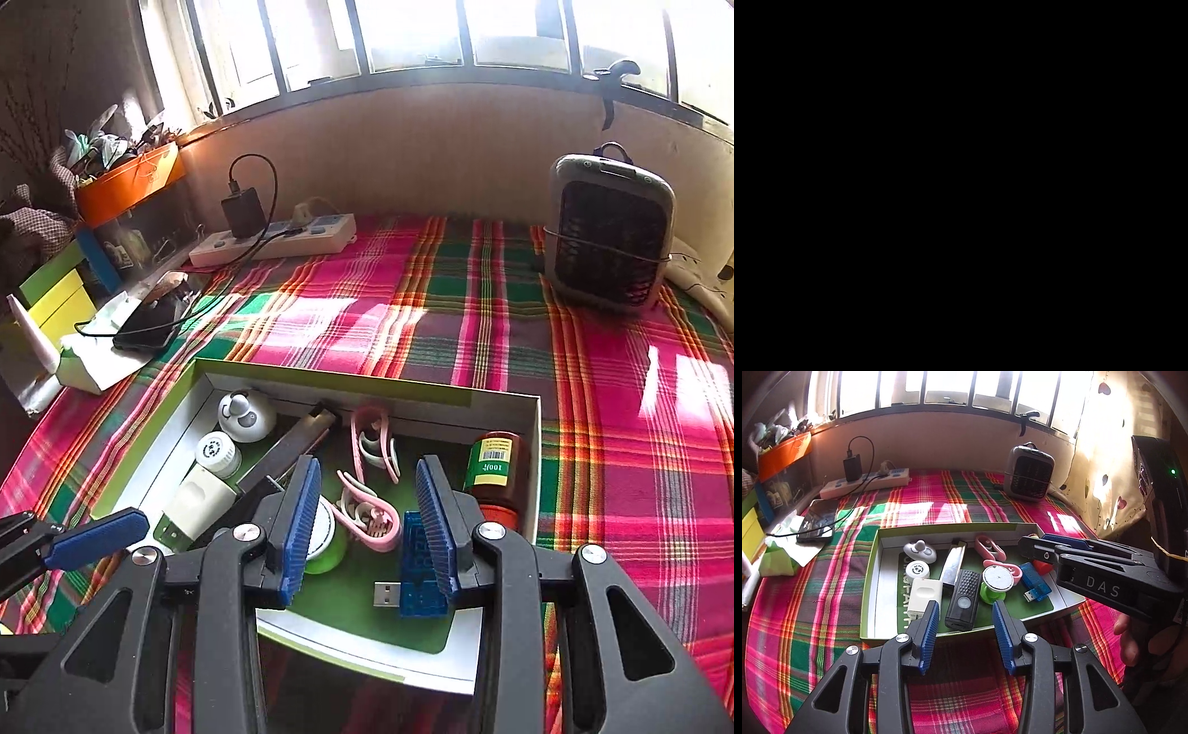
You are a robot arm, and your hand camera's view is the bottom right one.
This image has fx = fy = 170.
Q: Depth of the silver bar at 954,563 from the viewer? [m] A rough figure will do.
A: 0.21 meters
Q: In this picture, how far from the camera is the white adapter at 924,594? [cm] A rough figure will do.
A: 17 centimeters
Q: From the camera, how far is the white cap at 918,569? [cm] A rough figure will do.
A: 19 centimeters
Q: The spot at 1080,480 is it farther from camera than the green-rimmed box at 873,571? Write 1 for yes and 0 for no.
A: 1
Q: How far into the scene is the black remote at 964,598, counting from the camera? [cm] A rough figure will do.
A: 17 centimeters
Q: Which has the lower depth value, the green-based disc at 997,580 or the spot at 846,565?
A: the green-based disc at 997,580
